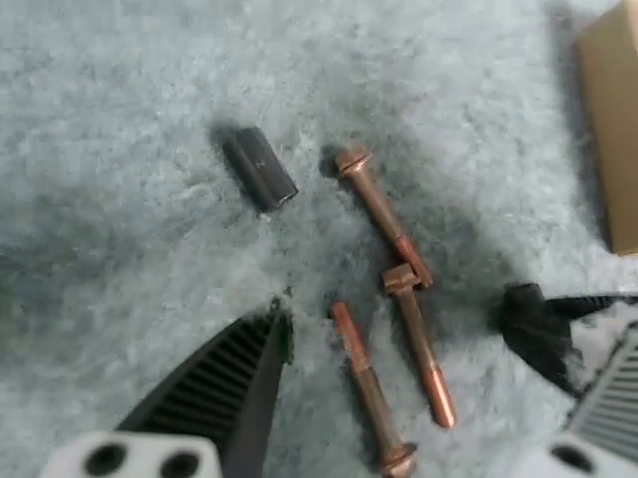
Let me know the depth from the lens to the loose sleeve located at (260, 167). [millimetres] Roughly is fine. around 183 mm
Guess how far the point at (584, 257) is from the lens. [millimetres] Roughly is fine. around 252 mm
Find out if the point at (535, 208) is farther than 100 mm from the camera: yes
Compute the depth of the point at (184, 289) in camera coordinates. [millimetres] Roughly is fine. around 173 mm
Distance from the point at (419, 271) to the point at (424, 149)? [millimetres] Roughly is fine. around 65 mm
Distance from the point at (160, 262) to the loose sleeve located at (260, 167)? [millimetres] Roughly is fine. around 54 mm
